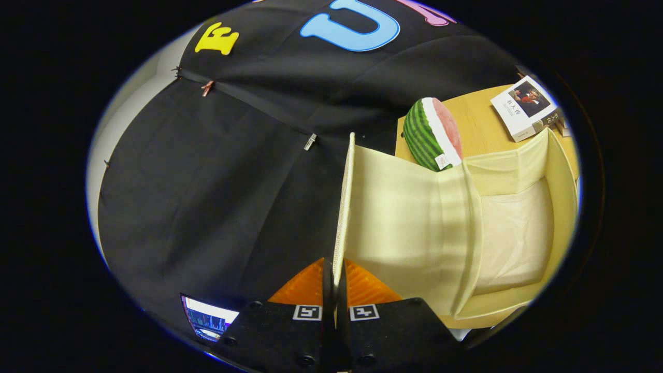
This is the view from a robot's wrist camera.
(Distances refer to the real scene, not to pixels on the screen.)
spatial distance the spot at (253, 219) to the spot at (233, 176): 241 mm
camera-to-spot at (233, 176) distance: 663 mm
farthest of the spot at (265, 229) and the spot at (331, 135): the spot at (331, 135)
